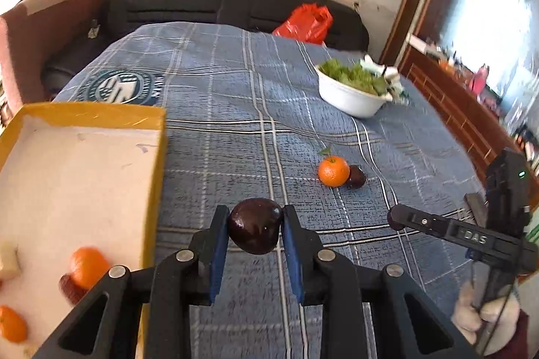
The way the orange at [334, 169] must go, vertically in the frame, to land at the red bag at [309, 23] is up.
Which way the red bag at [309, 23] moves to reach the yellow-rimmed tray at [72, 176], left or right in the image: left.
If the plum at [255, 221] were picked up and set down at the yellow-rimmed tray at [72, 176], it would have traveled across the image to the left.
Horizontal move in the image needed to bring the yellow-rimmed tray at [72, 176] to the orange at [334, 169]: right.
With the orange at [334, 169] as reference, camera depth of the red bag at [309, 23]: farther.
